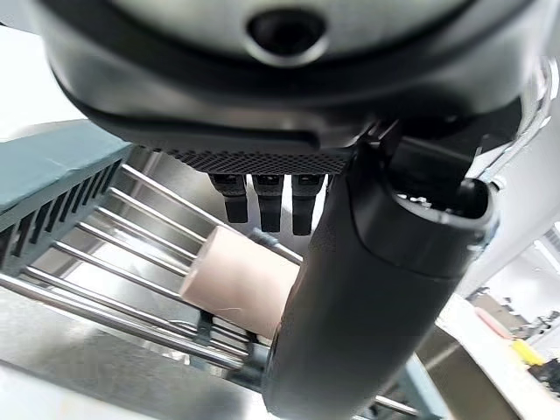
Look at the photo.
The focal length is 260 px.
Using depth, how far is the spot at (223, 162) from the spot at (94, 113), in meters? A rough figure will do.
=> About 0.04m.
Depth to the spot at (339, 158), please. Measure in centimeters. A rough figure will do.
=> 8cm, roughly.
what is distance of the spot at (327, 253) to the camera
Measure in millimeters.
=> About 66mm from the camera.
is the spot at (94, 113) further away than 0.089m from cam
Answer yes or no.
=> No.
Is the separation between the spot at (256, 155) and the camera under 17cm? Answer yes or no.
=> Yes.
